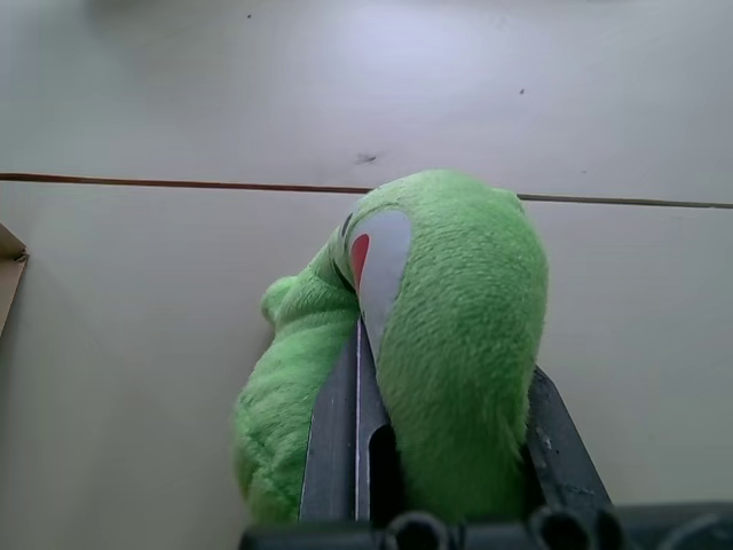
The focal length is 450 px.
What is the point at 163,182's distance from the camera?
17.3 centimetres

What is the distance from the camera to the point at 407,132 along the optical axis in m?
0.182

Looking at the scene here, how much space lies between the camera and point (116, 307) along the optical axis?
0.483 feet

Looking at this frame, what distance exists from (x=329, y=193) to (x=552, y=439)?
0.132 meters

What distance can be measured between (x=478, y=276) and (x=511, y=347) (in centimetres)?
1.0

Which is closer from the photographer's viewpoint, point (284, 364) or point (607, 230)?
point (284, 364)

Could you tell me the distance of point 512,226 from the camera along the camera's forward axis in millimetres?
70

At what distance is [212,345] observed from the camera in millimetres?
140

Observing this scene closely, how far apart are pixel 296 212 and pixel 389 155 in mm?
43

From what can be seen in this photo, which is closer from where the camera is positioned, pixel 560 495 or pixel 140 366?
pixel 560 495

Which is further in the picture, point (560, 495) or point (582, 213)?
point (582, 213)

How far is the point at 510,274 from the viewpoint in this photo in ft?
0.208

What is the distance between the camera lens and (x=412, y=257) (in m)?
0.068

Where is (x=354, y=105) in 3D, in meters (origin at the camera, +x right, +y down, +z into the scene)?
(-0.002, -0.072, 0.191)

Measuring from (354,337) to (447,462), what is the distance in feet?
0.099

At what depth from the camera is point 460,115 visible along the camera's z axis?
0.614 feet

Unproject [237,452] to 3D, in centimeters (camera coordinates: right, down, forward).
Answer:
(-2.3, 3.3, 8.4)

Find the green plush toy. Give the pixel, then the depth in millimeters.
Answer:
(458, 288), 62 millimeters
